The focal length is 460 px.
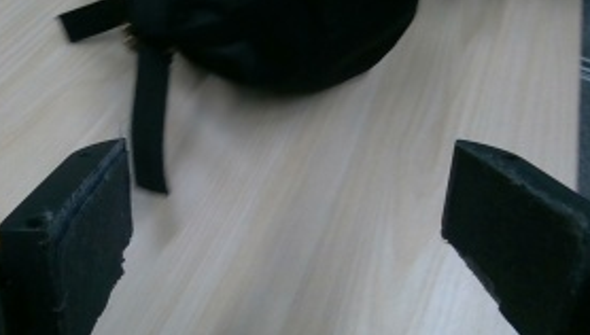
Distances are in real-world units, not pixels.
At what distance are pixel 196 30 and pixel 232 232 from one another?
9.3 centimetres

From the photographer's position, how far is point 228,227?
0.666 ft

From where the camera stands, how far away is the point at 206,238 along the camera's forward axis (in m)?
0.199

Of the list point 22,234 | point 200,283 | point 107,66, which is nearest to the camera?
point 22,234

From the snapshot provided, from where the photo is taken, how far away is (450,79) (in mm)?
271

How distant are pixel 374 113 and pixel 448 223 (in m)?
0.153

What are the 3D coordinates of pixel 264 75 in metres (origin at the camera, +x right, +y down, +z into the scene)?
(-0.015, -0.043, 0.211)

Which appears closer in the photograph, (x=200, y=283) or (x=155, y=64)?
(x=200, y=283)

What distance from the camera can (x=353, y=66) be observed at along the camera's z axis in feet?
0.797

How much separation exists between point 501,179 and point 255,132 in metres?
0.158

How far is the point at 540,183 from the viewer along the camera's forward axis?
8.3 centimetres

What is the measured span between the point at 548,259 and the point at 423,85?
0.659ft

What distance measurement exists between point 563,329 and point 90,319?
75 millimetres

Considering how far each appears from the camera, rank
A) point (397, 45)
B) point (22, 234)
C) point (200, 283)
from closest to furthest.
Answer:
point (22, 234)
point (200, 283)
point (397, 45)

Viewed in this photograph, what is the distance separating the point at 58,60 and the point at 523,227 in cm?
24.3

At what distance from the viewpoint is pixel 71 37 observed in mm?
250

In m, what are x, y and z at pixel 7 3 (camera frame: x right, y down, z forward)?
(-0.178, -0.101, 0.261)

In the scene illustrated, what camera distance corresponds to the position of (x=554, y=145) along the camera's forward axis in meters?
0.256

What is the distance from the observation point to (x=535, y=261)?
7.9 cm

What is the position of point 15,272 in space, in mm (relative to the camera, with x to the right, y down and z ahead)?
(-41, 15, 64)

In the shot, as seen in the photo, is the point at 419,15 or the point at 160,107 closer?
the point at 160,107

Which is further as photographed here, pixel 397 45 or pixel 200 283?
pixel 397 45

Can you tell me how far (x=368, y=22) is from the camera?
0.198 m
